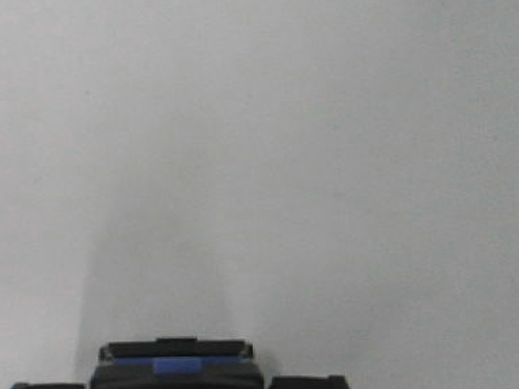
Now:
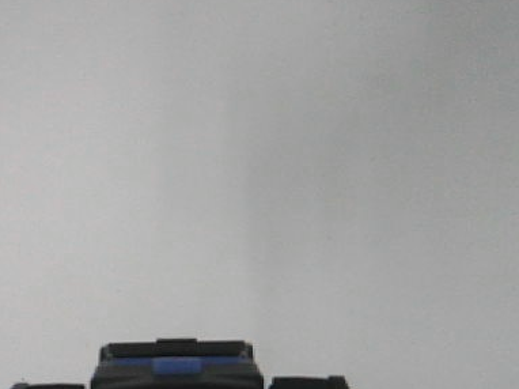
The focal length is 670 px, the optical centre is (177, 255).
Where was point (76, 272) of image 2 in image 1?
[11, 93]
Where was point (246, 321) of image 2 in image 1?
[286, 172]
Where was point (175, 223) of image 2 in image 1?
[172, 11]
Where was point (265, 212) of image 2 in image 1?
out of view
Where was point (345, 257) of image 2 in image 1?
[451, 65]
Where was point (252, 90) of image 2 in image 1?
out of view
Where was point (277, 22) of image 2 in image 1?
out of view
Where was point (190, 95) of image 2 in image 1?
out of view
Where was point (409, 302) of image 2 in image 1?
out of view
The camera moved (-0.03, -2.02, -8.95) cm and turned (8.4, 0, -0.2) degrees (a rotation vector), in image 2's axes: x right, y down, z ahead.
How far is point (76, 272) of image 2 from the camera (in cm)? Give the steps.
Match in image 1: (11, 93)
Lens distortion: small
Without the rotation = (11, 93) rotated by (-8.4, 0, 0.2) degrees = (15, 194)
Disparity in y = 194 - 272 = -78 px
Pixels from centre = 194 - 255 = -61 px
Depth = (focal length * move down - pixels from centre * move ahead) / disparity = (670 * (-2.02) - (-61) * (-8.95)) / (-78) = (-1353.4 - 545.95) / (-78) = -1899.35 / (-78) = 24.4 cm
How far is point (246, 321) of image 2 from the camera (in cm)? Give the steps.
Match in image 1: (286, 172)
Lens distortion: small
Without the rotation = (286, 172) rotated by (-8.4, 0, 0.2) degrees = (285, 271)
Disparity in y = 271 - 321 = -50 px
Pixels from centre = 271 - 255 = 16 px
Depth = (focal length * move down - pixels from centre * move ahead) / disparity = (670 * (-2.02) - 16 * (-8.95)) / (-50) = (-1353.4 - (-143.2)) / (-50) = -1210.2 / (-50) = 24.2 cm
